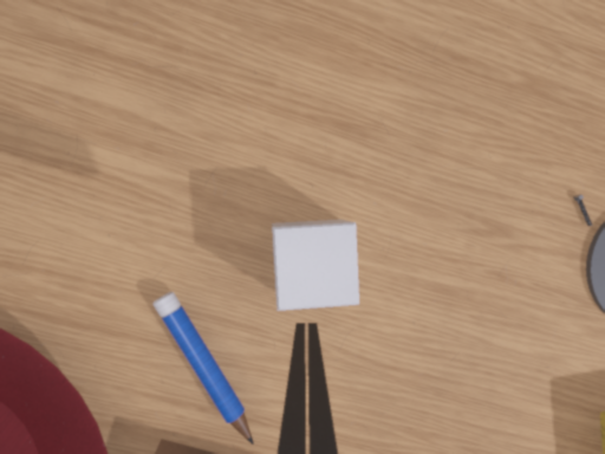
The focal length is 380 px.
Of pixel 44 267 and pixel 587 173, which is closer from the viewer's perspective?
pixel 44 267

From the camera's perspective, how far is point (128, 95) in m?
0.216

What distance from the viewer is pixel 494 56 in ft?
0.765

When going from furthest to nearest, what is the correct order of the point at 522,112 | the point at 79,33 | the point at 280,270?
the point at 522,112, the point at 79,33, the point at 280,270

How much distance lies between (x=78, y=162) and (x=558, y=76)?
0.294 m

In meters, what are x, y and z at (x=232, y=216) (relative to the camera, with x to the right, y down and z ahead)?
(-0.042, -0.006, 0.225)

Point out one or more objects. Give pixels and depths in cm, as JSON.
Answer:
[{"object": "bolt", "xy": [583, 208], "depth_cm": 24.0}, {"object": "cube", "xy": [316, 264], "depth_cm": 18.9}, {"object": "marker", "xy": [202, 362], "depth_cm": 21.6}]

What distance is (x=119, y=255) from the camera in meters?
0.221

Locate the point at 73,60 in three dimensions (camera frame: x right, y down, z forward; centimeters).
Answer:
(-12.8, -9.3, 21.3)

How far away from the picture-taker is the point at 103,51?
21.4cm

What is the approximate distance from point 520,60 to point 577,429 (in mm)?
243

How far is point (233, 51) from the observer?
22.0 centimetres

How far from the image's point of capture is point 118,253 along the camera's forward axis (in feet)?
0.725

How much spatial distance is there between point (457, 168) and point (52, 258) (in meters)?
0.247

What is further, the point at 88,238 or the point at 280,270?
the point at 88,238

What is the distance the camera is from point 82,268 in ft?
0.721

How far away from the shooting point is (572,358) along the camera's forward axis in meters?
0.249

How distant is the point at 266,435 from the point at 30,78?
24.9 centimetres
